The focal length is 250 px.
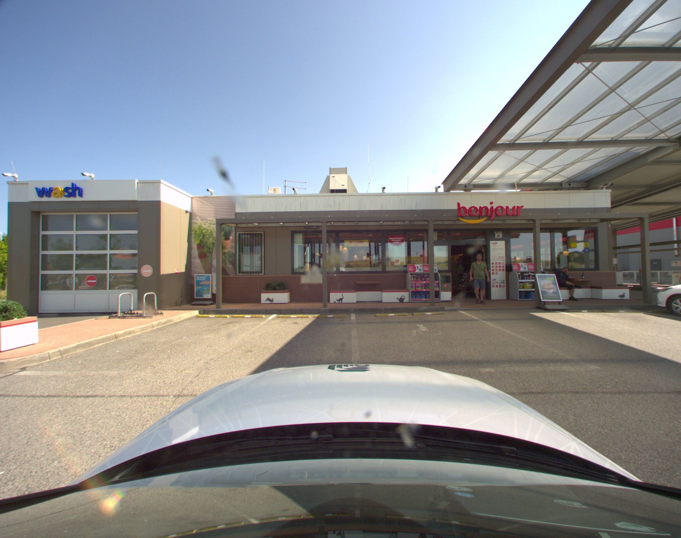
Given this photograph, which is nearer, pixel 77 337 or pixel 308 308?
pixel 77 337

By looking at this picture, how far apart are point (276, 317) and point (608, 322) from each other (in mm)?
8858

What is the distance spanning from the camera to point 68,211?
346 inches

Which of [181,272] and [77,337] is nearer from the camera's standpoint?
[77,337]

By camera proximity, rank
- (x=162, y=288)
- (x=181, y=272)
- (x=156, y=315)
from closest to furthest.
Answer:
(x=156, y=315) → (x=162, y=288) → (x=181, y=272)

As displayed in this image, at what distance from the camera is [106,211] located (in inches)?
349

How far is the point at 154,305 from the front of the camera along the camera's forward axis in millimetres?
8603

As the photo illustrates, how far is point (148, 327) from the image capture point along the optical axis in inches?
246

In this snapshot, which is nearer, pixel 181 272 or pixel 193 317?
pixel 193 317

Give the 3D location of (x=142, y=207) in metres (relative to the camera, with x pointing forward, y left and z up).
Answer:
(8.73, 6.94, 2.02)

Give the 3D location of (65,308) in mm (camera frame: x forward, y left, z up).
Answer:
(8866, 9734, -1413)

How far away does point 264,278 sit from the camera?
10.3 m

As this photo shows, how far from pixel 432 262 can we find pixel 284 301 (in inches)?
222

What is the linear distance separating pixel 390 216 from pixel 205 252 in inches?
295

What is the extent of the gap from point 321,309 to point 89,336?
5.54 m

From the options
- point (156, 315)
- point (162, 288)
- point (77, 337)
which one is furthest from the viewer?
point (162, 288)

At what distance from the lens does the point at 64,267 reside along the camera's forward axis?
10331 millimetres

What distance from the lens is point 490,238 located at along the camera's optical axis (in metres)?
10.4

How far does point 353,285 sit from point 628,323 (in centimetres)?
781

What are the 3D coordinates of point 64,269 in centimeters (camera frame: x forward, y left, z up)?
(1027, 1134, -9)

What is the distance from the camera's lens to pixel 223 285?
10321 millimetres

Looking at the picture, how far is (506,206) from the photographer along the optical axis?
872cm

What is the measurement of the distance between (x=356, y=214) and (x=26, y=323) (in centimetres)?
908
